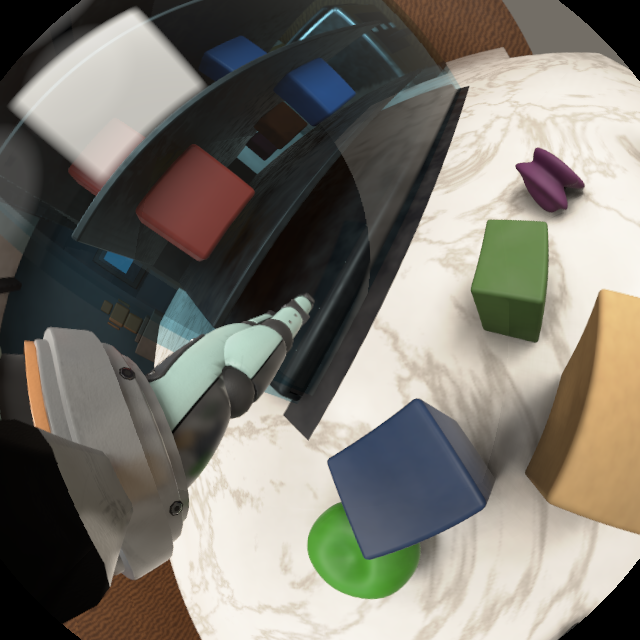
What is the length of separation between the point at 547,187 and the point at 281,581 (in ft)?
1.571

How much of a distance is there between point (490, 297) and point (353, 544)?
7.04 inches

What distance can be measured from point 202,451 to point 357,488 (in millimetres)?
77

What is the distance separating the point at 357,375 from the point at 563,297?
20.8cm

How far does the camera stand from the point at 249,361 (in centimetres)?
8.0

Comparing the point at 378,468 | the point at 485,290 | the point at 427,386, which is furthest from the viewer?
the point at 427,386

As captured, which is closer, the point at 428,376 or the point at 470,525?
the point at 470,525

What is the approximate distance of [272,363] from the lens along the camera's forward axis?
0.090 m

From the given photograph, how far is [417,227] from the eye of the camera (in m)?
0.277

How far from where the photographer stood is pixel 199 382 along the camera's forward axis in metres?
0.061

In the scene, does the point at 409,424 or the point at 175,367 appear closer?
the point at 175,367

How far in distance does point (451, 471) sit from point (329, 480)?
16.0 cm

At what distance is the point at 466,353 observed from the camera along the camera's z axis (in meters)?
0.169

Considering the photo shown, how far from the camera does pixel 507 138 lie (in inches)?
8.57

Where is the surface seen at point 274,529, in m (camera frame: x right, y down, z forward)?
(-0.051, 0.235, 0.194)

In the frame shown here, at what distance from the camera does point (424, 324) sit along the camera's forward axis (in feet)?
0.690

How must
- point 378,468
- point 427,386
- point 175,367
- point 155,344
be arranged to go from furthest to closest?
point 155,344
point 427,386
point 378,468
point 175,367

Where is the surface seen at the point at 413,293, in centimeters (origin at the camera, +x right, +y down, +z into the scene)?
(9.7, -2.8, 23.6)

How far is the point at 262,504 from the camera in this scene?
0.225 m

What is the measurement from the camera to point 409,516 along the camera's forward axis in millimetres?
70

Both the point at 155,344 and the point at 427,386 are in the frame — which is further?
the point at 155,344

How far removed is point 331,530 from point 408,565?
0.058 meters

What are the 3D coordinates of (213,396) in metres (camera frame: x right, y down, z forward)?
(-0.030, 0.022, 0.062)
